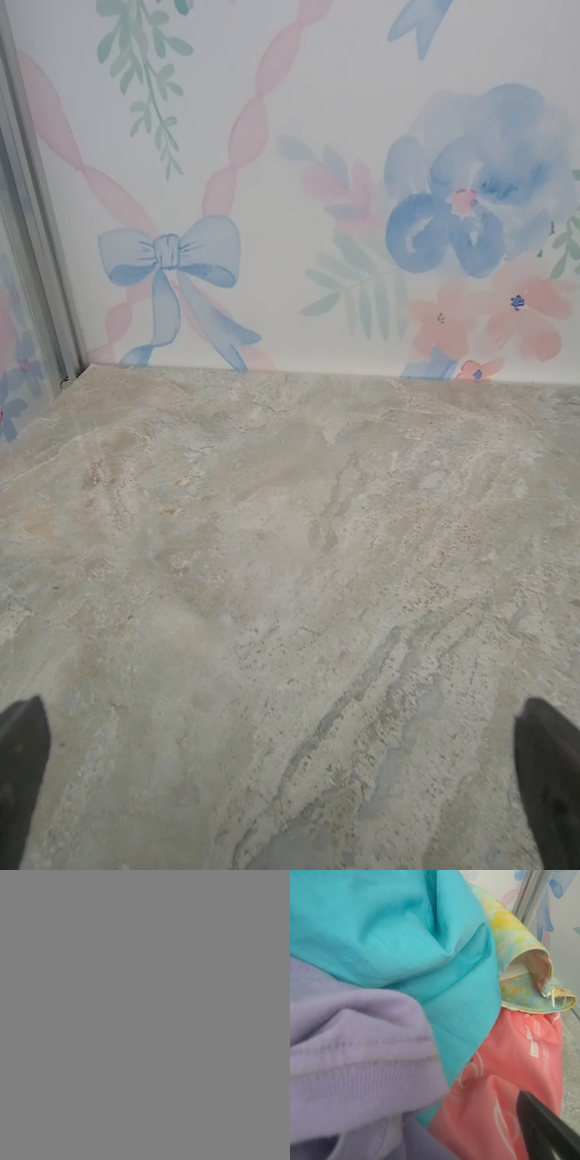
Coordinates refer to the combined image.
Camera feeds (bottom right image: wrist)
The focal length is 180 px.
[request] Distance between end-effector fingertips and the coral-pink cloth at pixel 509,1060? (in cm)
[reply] Distance is 7.5 cm.
